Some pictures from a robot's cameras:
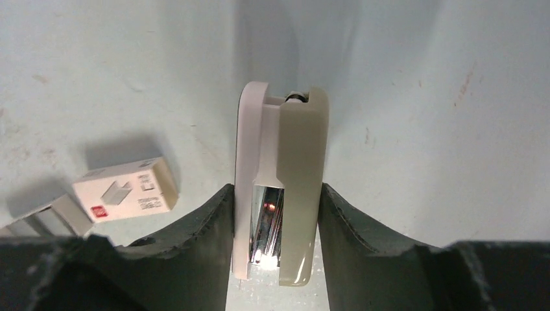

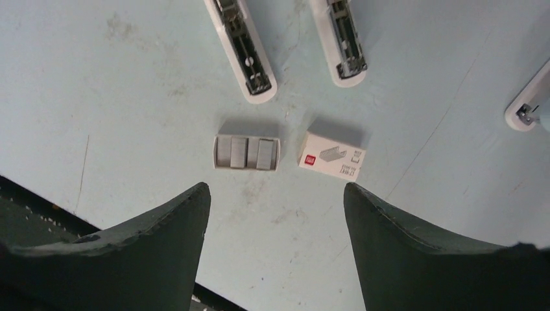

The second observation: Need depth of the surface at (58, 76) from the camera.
About 22.8 centimeters.
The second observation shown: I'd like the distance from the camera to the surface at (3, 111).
Maybe 23.0 centimeters.
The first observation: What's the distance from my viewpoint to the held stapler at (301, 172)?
That's 11.8 centimeters.
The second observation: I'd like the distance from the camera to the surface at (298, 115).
The camera is 25.1 centimeters from the surface at (298, 115).
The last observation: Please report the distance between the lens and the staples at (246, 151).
24.7 centimeters or so.
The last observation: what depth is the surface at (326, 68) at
Somewhere near 24.4 centimeters.
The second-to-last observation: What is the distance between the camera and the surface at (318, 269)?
Looks like 20.6 centimeters.
